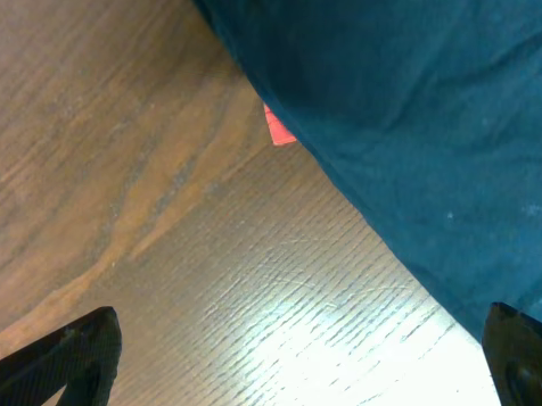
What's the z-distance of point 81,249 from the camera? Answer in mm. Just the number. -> 234
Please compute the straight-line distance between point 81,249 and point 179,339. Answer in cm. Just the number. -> 8.2
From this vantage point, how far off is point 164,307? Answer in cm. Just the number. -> 23.4
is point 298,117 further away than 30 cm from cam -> No
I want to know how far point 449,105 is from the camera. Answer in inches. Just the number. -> 7.7
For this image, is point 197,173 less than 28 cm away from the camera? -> Yes
